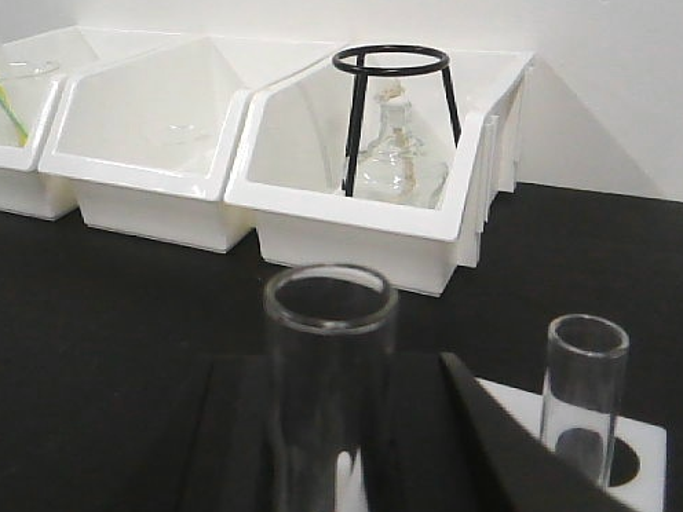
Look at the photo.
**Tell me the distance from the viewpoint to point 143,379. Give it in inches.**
14.3 inches.

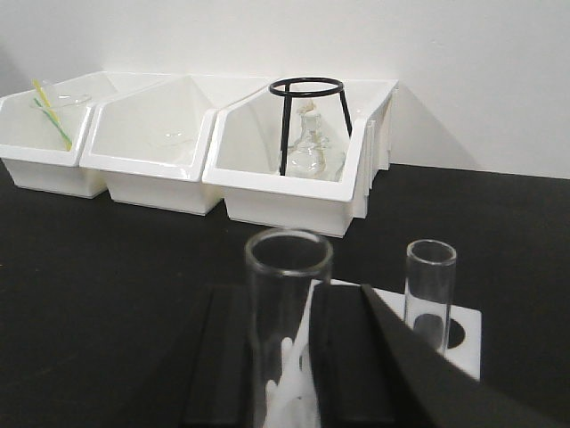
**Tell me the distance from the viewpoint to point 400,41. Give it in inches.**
21.1 inches.

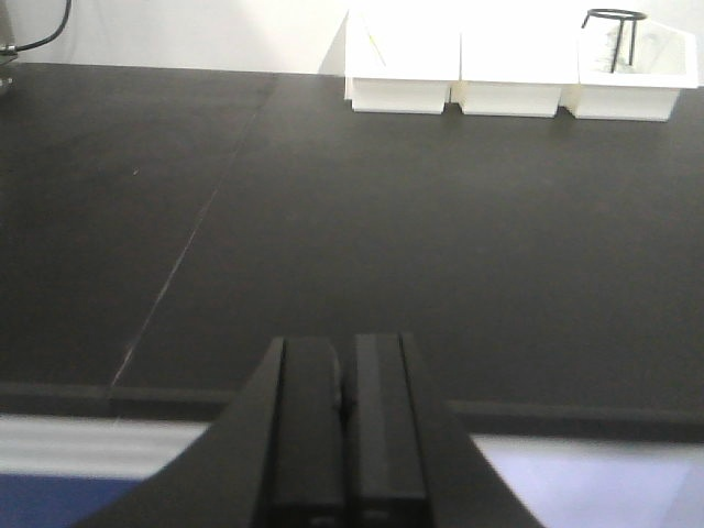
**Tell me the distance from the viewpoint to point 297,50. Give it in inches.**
37.0 inches.

